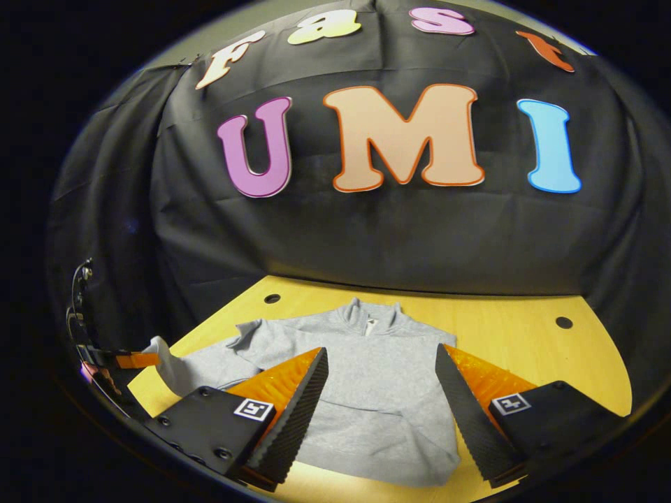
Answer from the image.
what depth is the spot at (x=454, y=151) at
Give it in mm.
403
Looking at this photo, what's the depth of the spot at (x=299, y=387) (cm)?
9.2
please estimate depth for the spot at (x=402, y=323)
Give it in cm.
46.3
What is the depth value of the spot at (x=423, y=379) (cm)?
29.7
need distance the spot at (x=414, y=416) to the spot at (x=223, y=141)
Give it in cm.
84.7
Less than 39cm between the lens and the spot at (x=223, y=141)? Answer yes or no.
No
